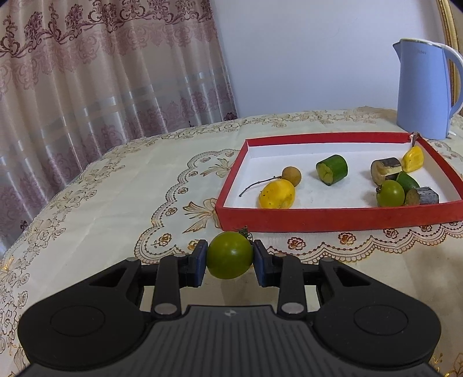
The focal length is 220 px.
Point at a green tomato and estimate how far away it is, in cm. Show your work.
Pixel: (230, 254)
Edges: (225, 231), (234, 278)
Size in the image = sqrt((234 - 225)^2 + (278 - 231)^2) = 48 px
Actual size: about 3.0 cm
Depth = focal length * actual size / size in the image = 220 * 3.0 / 48 = 13.8 cm
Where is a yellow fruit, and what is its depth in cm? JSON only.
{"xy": [277, 193], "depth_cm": 23.3}
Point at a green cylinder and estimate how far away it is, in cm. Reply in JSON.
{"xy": [332, 170], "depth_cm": 24.6}
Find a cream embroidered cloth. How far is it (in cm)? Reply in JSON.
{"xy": [130, 197], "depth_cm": 35.1}
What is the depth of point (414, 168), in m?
0.23
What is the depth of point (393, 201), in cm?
18.4
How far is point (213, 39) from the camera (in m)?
1.07
